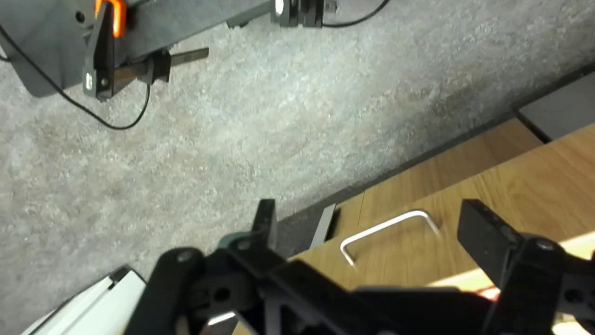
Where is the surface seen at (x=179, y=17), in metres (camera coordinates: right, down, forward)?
(-0.130, -0.164, 0.372)

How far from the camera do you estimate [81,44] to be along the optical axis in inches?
16.27

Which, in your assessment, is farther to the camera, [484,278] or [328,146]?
[328,146]

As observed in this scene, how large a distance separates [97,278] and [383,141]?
1.77 meters

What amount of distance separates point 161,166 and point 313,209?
680mm

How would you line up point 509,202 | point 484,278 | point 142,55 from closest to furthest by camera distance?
point 484,278, point 509,202, point 142,55

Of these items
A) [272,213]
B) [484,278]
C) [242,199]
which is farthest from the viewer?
[242,199]

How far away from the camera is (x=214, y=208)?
1.47 m

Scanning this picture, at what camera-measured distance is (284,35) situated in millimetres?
1090

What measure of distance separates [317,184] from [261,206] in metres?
1.14

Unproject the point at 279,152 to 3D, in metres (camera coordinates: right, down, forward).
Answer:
(-0.071, -0.056, 1.271)

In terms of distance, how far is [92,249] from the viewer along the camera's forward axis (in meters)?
1.83

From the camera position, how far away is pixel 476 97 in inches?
40.26

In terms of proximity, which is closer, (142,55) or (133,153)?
(142,55)

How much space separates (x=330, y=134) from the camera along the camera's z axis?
1.19m

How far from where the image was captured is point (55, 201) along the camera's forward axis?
68.43 inches

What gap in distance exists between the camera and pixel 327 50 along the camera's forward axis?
1077 millimetres

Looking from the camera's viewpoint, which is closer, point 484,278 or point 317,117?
point 484,278

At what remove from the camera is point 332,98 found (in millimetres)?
1137

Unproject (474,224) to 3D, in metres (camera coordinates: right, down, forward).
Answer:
(0.075, 0.024, 0.145)

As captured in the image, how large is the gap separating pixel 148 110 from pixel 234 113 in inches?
14.70

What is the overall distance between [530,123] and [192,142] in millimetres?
1118

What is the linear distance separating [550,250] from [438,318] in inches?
2.15
